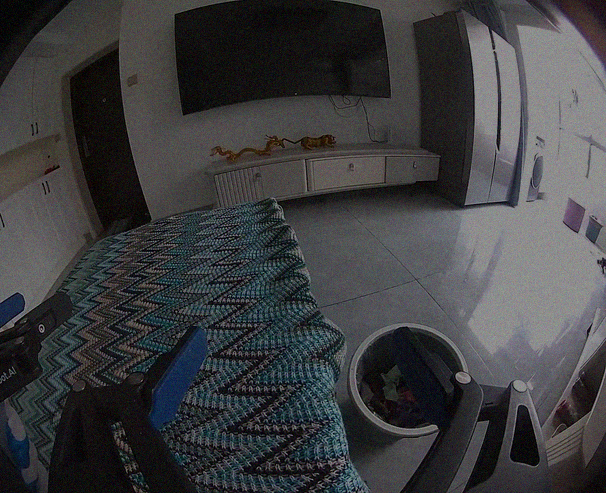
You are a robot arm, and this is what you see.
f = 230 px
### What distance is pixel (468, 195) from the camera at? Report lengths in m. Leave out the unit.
1.44

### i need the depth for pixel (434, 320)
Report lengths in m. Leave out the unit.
0.74

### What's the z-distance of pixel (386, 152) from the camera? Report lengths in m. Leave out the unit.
1.45

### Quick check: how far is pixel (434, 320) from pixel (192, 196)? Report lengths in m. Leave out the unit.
1.68

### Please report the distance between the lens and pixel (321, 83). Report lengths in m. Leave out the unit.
1.27

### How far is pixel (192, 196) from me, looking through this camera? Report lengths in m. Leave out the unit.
1.54

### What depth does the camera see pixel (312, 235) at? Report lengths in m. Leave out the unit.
1.29

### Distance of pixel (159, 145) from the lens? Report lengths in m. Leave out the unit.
1.27

